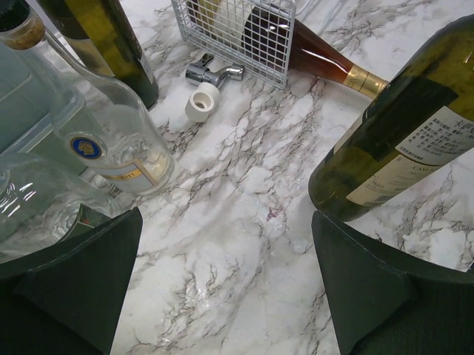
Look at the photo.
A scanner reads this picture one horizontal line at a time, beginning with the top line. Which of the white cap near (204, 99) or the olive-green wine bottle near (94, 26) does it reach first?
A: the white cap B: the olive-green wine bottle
B: the olive-green wine bottle

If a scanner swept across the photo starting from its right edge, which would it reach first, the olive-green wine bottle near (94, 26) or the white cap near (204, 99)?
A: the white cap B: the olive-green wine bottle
A: the white cap

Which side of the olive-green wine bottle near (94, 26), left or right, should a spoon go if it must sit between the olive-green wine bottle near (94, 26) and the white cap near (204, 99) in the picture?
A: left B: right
B: right

